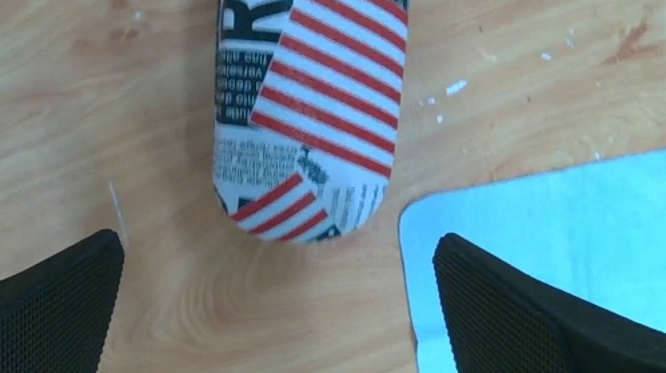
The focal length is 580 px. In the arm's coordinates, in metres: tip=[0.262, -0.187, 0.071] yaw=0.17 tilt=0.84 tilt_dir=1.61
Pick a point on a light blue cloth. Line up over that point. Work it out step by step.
Light blue cloth: at (602, 225)
Spot straight below the gripper: (261, 226)
Error right in the image: about 0.141 m
Error up in the image: about -0.004 m
Image right, in the arm's axes = (cos(yaw), sin(yaw)) = (cos(0.17), sin(0.17)) = (0.986, 0.169)
Image up, in the arm's axes = (-sin(yaw), cos(yaw)) = (-0.169, 0.986)
Move = error right * image right + error up * image up = 0.141 * (0.986, 0.169) + (-0.004) * (-0.169, 0.986) = (0.140, 0.020) m
Goal = tip + move = (0.262, -0.187) + (0.140, 0.020) = (0.402, -0.167) m
Distance to move = sqrt(0.140^2 + 0.020^2) = 0.141 m
Lined up before moving (within 0.02 m)? 0.141 >= 0.02, so no
